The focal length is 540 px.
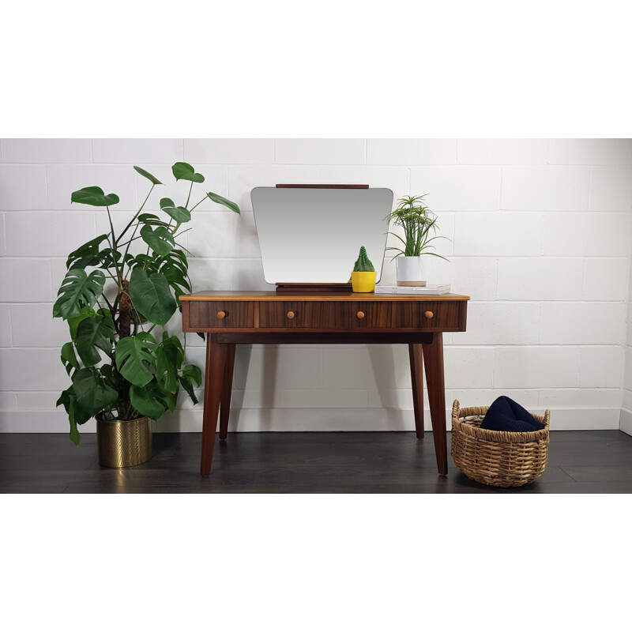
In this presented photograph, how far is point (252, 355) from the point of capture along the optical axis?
2785 mm

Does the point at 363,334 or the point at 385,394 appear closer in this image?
the point at 363,334

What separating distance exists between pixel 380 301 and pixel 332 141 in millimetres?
998

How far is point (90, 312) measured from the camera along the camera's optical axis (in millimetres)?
2279

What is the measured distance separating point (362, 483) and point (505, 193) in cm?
162

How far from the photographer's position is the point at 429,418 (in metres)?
2.80

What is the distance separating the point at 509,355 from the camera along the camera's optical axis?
111 inches

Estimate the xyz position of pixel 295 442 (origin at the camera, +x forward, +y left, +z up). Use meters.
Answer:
(2.61, 0.10, -0.62)

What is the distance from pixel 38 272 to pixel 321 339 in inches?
60.1

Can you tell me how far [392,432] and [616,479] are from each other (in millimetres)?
1026

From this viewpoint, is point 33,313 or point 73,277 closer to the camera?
point 73,277

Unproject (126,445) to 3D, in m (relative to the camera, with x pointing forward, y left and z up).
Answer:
(2.31, 0.82, -0.56)

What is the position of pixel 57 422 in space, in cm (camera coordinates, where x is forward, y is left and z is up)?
(277, 133, -55)

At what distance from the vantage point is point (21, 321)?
273 centimetres

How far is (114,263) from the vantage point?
91.1 inches

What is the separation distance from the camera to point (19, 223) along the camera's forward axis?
2.68 m

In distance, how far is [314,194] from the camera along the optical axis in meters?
2.60

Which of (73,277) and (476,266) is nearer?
(73,277)

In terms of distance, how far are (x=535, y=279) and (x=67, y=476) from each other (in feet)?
7.80

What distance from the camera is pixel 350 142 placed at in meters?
2.67

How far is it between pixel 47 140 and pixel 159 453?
162 centimetres
